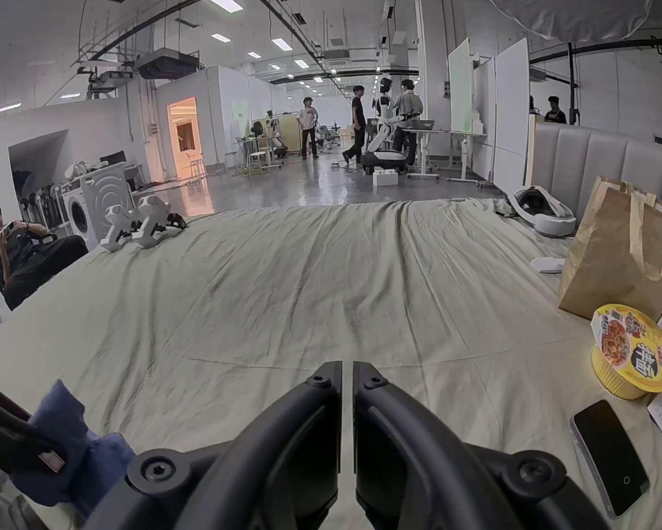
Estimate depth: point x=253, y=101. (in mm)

About 6086 mm from the camera.

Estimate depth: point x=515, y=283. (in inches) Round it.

18 in from the camera.

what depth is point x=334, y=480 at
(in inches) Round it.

It's roughly 3 in from the lens.

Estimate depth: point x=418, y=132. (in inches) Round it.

Approximately 141 in.

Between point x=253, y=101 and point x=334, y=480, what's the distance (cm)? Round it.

Roughly 781 cm.

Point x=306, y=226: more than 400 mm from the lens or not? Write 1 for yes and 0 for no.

1

